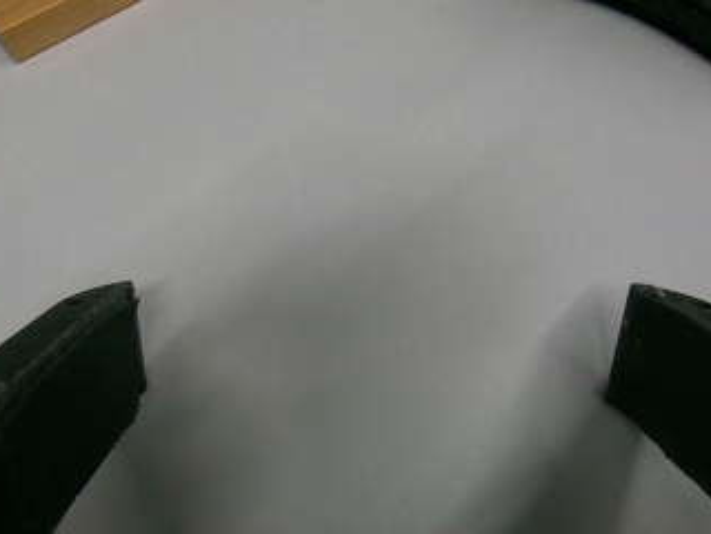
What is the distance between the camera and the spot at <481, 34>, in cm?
Approximately 14.9 cm.
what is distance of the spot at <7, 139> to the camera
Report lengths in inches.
Roughly 4.9 in from the viewpoint.
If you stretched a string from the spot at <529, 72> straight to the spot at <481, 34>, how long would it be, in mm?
20 mm
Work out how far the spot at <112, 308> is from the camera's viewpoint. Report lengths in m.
The spot at <112, 308> sits about 0.075 m away.
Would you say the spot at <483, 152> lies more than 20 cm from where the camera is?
No.
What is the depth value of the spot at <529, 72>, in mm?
Somewhere near 143 mm.
